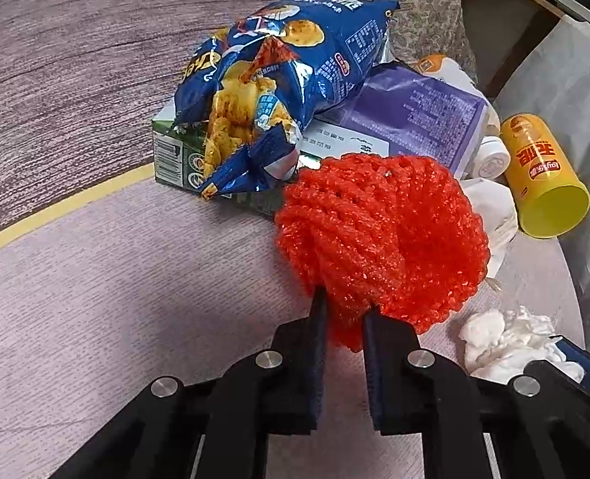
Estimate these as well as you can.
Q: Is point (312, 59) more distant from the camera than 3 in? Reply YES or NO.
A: YES
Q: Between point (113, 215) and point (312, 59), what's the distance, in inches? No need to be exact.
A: 5 in
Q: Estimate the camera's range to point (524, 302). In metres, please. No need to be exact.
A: 0.21 m
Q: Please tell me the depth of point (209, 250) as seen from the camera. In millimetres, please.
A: 169 mm
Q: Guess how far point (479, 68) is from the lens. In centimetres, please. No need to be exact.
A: 96 cm
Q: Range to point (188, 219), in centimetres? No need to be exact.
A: 18 cm
